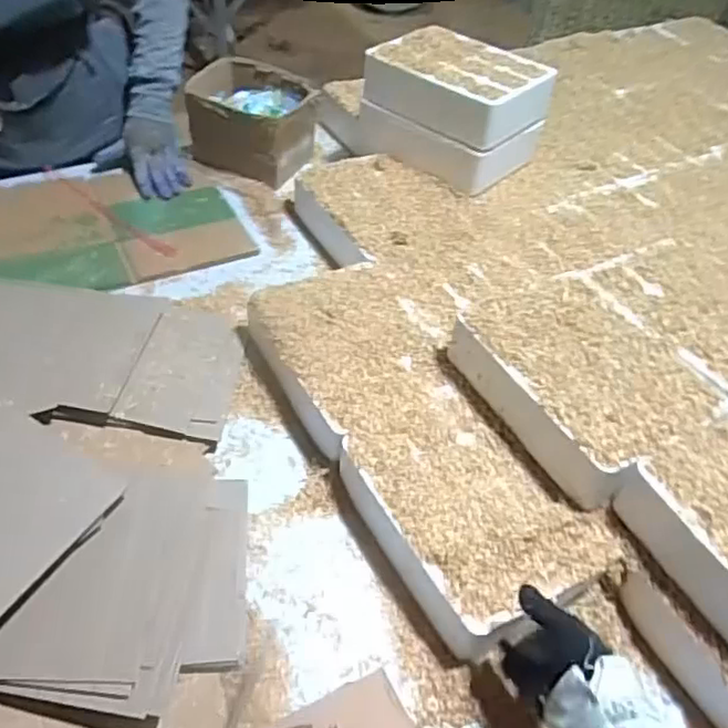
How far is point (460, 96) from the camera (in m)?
1.04
